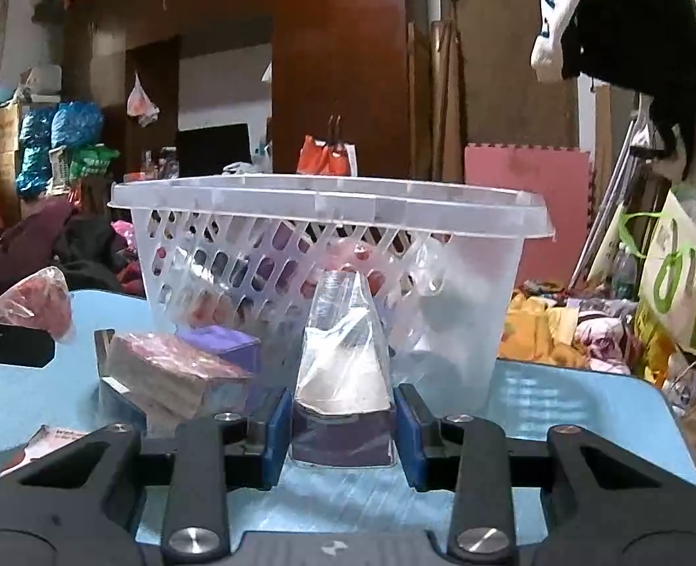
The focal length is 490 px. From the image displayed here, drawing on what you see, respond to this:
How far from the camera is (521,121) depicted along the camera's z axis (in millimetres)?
2663

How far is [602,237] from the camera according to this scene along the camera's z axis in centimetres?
168.5

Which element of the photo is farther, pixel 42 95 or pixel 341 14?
pixel 42 95

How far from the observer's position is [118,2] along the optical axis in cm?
285.2

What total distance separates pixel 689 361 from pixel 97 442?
89.1cm

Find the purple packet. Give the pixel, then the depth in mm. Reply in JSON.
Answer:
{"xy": [342, 433], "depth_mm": 125}

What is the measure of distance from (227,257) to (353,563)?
25.5cm

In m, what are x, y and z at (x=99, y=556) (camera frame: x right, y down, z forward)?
(-0.031, 0.034, 0.048)

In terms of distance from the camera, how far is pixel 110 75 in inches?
118.63

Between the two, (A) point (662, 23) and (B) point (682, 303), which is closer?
(B) point (682, 303)

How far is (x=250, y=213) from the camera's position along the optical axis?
0.861 ft

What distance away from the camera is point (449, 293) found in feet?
0.82

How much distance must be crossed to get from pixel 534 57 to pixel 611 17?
0.797 ft

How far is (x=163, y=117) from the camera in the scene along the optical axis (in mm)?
3289

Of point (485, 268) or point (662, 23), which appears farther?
point (662, 23)

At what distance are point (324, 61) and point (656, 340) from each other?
2176 mm

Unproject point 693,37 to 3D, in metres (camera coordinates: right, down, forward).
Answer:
(0.903, -0.636, 0.928)

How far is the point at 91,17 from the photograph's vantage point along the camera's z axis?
296.3 centimetres

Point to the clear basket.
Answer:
(329,207)
